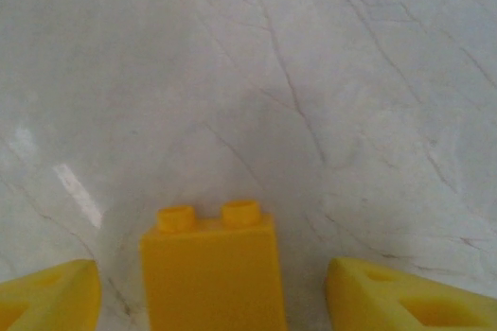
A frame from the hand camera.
How far does the yellow lego brick at x=211, y=270 sit from the gripper fingertips?
=> approximately 1.5 cm
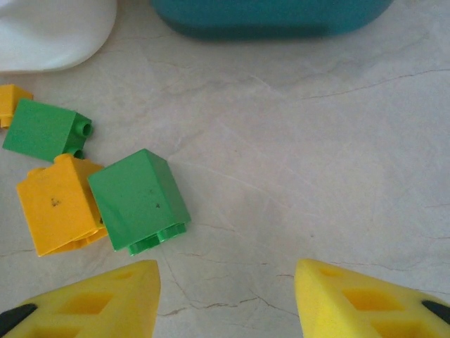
How far does the yellow brick at x=61, y=213 sit from the gripper fingertips?
=> approximately 8.7 cm
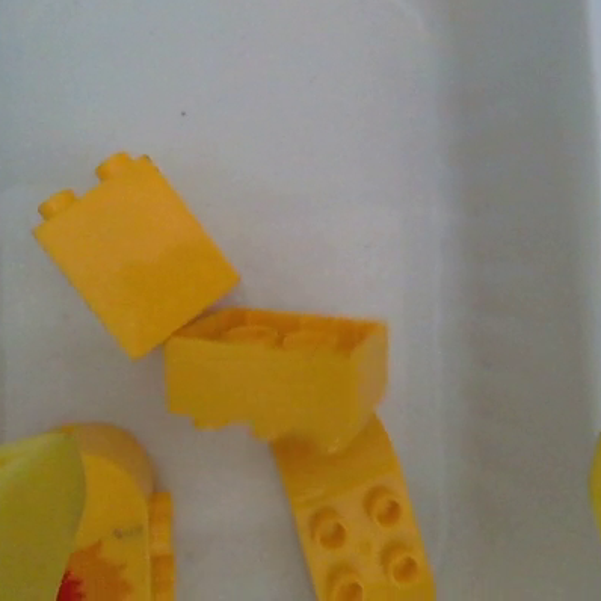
How far does the yellow lego at x=126, y=242 sit from the gripper fingertips?
=> approximately 7.5 cm
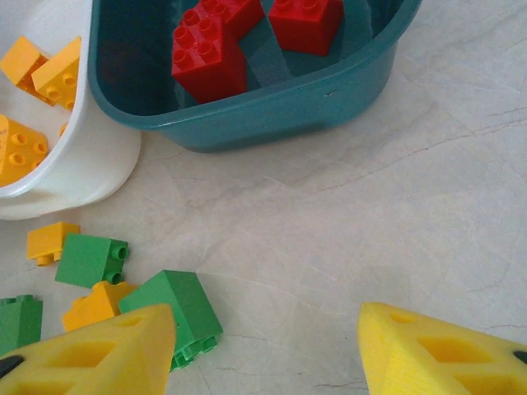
How far does the white tub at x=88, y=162 sit from the gripper fingertips?
=> approximately 14.2 cm
